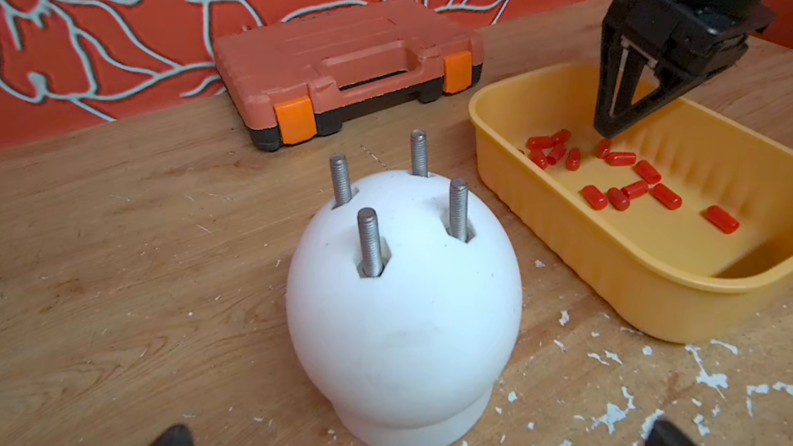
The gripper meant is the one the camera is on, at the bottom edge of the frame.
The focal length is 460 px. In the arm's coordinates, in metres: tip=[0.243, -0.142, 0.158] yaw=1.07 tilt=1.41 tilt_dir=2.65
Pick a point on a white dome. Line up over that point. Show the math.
White dome: pixel (400, 298)
Spot straight below the gripper: below the image
Gap right in the image: about -0.008 m
Gap up in the image: about 0.074 m
Image right, in the arm's axes = (cos(yaw), sin(yaw)) = (cos(1.07), sin(1.07)) = (0.480, 0.877)
Image up, in the arm's axes = (-sin(yaw), cos(yaw)) = (-0.877, 0.480)
Move = gap right * image right + gap up * image up = -0.008 * (0.480, 0.877) + 0.074 * (-0.877, 0.480) = (-0.069, 0.029) m
New position = tip + move = (0.243, -0.142) + (-0.069, 0.029) = (0.174, -0.113) m
Length of the move = sqrt((-0.069)^2 + 0.029^2) = 0.075 m
Already lined up (within 0.02 m)? 0.075 >= 0.02, so no
